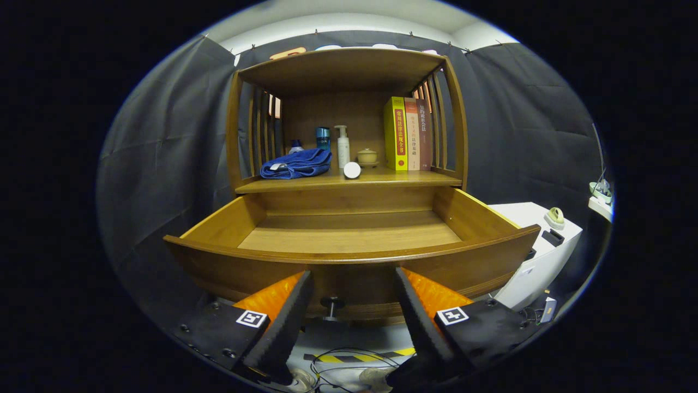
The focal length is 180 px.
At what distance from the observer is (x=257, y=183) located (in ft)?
1.395

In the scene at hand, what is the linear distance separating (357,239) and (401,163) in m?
0.309

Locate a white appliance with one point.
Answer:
(545, 245)

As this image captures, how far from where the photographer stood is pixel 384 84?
510mm

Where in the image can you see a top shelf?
[343,63]

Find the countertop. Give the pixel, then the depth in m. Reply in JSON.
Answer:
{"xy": [381, 179], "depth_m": 0.373}

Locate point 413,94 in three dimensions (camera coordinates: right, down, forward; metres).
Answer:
(0.234, -0.498, 0.555)

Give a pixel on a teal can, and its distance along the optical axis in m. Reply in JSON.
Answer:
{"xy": [323, 137], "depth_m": 0.591}

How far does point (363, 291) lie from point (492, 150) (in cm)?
129.4

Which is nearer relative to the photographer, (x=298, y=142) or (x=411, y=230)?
(x=411, y=230)

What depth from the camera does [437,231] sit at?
367mm

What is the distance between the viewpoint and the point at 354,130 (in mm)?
636

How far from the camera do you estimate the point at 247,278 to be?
142mm

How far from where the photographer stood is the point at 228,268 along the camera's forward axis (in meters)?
0.139

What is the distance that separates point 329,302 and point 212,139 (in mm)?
1144

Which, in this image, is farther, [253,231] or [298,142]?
[298,142]

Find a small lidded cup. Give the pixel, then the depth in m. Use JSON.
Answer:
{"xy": [367, 156], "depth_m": 0.598}

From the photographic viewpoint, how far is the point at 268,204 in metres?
0.470

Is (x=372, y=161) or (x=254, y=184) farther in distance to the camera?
(x=372, y=161)

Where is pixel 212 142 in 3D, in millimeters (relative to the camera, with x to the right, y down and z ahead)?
(-838, -414, 742)

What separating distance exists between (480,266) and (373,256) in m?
0.121

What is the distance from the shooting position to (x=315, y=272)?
137mm

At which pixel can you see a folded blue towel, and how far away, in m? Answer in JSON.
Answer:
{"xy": [297, 164], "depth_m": 0.440}
